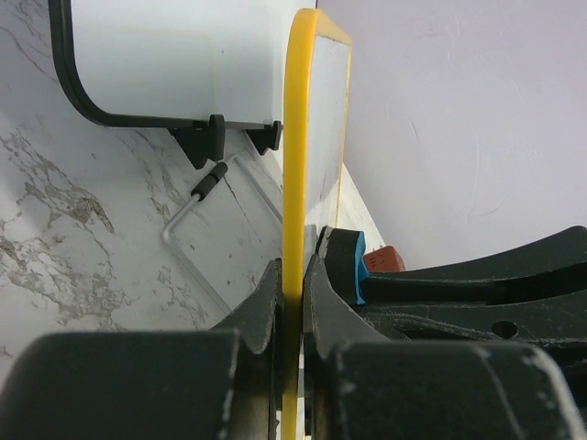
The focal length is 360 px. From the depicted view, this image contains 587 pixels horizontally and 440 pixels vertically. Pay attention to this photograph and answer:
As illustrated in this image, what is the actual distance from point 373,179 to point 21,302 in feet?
2.537

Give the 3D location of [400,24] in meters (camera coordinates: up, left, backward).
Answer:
(0.403, -0.208, -0.729)

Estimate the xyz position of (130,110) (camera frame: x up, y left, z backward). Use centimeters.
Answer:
(5.3, 8.0, -17.0)

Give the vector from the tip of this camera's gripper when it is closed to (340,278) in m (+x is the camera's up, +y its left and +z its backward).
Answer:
(-0.006, -0.020, -0.008)

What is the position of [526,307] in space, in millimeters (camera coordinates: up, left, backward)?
(-36, -96, -149)

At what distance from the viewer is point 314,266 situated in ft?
0.465

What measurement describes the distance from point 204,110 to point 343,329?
19.5 cm

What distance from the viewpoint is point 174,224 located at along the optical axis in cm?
23.1

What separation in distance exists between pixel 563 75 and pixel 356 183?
450 mm

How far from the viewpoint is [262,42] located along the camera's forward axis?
1.038 ft

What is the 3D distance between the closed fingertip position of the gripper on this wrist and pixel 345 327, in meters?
0.066

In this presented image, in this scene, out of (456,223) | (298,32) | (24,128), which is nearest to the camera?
(298,32)

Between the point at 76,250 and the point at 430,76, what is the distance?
76.4 cm

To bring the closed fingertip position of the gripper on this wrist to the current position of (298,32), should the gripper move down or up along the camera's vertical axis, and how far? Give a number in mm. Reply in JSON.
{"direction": "up", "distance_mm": 65}

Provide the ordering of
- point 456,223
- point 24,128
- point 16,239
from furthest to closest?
point 456,223, point 24,128, point 16,239

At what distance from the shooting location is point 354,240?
0.166 meters

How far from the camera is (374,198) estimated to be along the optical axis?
859 millimetres

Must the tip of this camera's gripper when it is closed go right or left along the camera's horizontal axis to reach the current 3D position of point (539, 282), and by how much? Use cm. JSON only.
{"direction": "right", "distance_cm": 10.8}

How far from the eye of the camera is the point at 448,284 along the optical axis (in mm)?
170

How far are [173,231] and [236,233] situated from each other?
0.070 meters

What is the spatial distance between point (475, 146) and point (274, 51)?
0.583 meters

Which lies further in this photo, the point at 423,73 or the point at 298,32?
the point at 423,73

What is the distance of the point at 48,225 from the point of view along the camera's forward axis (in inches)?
6.23

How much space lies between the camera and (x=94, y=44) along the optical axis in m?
0.145

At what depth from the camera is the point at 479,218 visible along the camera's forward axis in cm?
81.9

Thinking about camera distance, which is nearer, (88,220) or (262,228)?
(88,220)

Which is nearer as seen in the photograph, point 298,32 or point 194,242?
point 298,32
